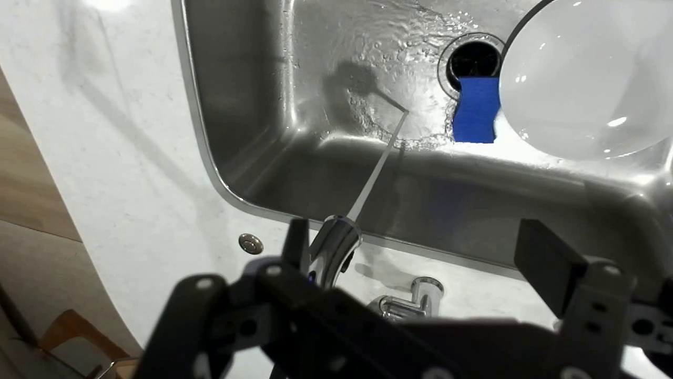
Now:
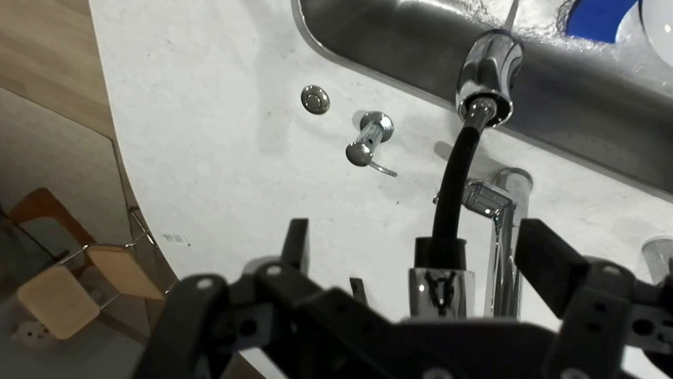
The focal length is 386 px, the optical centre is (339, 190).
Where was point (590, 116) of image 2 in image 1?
[487, 211]
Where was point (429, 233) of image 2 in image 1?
hidden
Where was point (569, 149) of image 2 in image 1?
[463, 254]
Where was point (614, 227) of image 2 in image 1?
[524, 313]
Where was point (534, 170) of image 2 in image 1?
[440, 277]
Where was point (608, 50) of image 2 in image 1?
[492, 148]
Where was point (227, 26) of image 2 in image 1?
[167, 199]
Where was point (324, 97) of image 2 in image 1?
[256, 241]
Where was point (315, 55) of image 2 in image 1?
[239, 212]
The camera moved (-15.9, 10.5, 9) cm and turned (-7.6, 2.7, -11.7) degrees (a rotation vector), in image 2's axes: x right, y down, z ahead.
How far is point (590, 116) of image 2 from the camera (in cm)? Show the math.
Match in image 1: (487, 211)
Lens distortion: small
Without the rotation = (487, 211) rotated by (7.6, -2.7, 11.7) degrees = (464, 187)
Parallax in x = 464 - 590 = -126 px
Pixels from centre = 464 - 339 = 125 px
Depth = (focal length × move right - pixels from centre × move ahead) / parallax = (386 × (-15.9) - 125 × 9) / (-126) = (-6137.4 - 1125) / (-126) = -7262.4 / (-126) = 57.6 cm
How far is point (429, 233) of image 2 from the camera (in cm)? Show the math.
Match in image 1: hidden, so can't triangulate
Estimated depth ≈ 65.3 cm
